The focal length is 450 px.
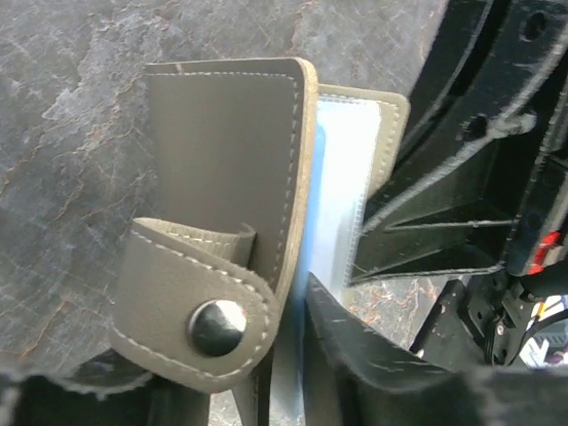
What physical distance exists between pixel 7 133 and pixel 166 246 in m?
0.161

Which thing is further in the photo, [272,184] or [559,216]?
[559,216]

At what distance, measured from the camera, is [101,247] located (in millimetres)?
204

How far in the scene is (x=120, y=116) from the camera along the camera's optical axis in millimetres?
226

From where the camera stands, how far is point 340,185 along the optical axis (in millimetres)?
143

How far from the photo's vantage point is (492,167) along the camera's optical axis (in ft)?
0.560

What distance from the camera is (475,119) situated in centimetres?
14.9

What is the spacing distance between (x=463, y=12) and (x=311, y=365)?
13.2 centimetres

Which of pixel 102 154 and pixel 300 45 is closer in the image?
pixel 102 154

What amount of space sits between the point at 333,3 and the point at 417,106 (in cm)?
23.0

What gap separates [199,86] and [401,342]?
242 mm

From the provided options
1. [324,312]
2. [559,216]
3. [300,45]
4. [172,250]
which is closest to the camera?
[172,250]

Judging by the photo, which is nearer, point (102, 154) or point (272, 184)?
point (272, 184)

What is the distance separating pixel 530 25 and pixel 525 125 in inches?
1.22

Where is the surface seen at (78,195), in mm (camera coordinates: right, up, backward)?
(-96, 8, -203)

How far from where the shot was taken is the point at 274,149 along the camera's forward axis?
0.107 metres

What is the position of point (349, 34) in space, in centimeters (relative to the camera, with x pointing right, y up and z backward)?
(5.2, 14.2, -36.1)

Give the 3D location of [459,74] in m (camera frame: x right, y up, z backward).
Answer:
(0.061, 0.048, -0.157)

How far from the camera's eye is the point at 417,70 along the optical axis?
16.05 inches

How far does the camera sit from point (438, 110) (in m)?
0.161

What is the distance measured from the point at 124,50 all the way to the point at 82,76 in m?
0.030

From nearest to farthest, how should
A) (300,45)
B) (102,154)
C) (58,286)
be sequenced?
(58,286), (102,154), (300,45)

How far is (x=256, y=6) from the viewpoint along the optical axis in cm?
30.6
